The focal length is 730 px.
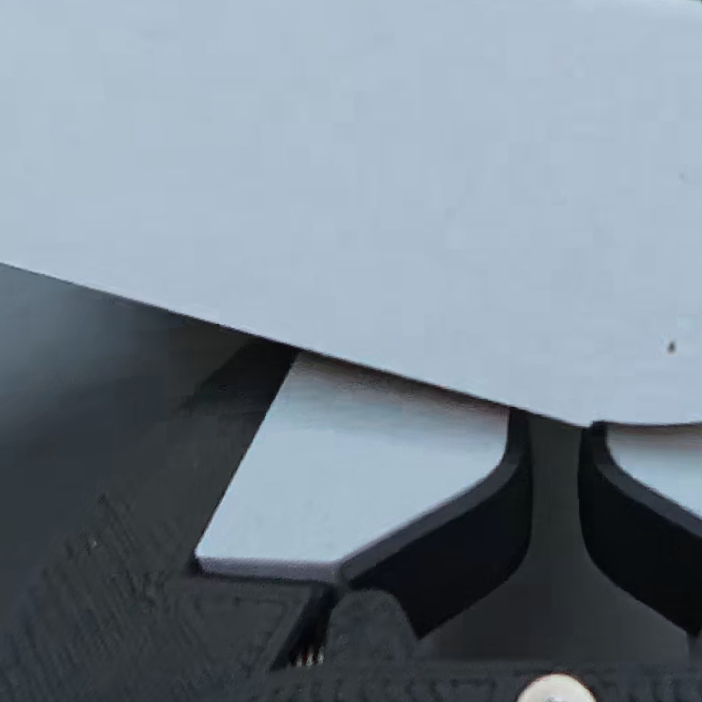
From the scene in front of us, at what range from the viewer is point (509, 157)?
75 mm

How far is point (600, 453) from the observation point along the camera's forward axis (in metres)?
0.07

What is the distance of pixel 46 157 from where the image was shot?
92 mm

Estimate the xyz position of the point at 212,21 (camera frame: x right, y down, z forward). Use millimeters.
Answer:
(-16, -39, 87)

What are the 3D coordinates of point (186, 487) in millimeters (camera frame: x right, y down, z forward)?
(-14, 12, 80)

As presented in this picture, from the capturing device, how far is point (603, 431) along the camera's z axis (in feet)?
0.24

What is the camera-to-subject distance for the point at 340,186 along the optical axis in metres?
0.08

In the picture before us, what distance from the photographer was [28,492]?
20.1 centimetres

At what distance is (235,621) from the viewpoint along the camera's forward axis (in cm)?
6.9

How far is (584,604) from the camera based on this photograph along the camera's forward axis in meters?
0.15

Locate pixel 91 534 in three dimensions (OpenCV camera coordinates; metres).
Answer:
(-0.021, 0.015, 0.079)

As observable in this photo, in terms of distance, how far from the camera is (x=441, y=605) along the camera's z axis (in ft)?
0.26
